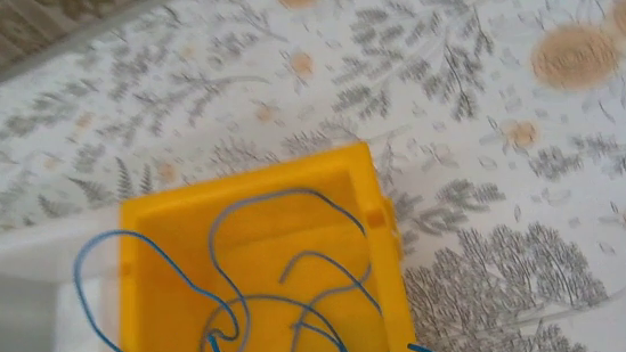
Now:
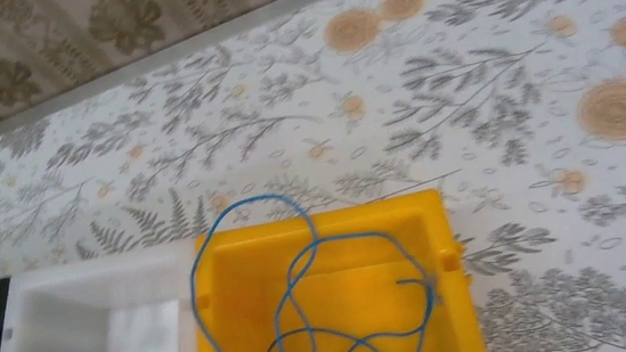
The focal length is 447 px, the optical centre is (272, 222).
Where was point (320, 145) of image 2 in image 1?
[268, 106]
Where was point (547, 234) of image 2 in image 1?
[496, 189]
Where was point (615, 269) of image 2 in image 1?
[563, 223]
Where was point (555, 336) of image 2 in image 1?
[501, 295]
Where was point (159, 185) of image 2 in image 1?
[105, 154]
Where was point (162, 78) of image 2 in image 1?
[110, 43]
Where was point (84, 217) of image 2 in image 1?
[32, 190]
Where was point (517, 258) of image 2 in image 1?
[464, 215]
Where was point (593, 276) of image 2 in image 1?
[541, 231]
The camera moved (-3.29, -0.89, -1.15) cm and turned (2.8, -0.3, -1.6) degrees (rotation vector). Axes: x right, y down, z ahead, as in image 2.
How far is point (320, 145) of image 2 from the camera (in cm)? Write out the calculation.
Match in image 1: (268, 106)
Lens distortion: small
Without the rotation = (268, 106) rotated by (-2.8, 0.3, 1.6) degrees = (273, 129)
Disparity in x = 273 - 320 = -47 px
Pixels from centre = 273 - 272 = 1 px
Depth = (focal length * move right - pixels from centre * move ahead) / disparity = (447 * (-3.29) - 1 * (-1.15)) / (-47) = (-1470.63 - (-1.15)) / (-47) = -1469.48 / (-47) = 31.3 cm
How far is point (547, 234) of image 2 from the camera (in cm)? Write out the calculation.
Match in image 1: (496, 189)
Lens distortion: small
Without the rotation = (496, 189) rotated by (-2.8, 0.3, 1.6) degrees = (499, 217)
Disparity in x = 499 - 547 = -48 px
Pixels from centre = 499 - 272 = 227 px
Depth = (focal length * move right - pixels from centre * move ahead) / disparity = (447 * (-3.29) - 227 * (-1.15)) / (-48) = (-1470.63 - (-261.05)) / (-48) = -1209.58 / (-48) = 25.2 cm
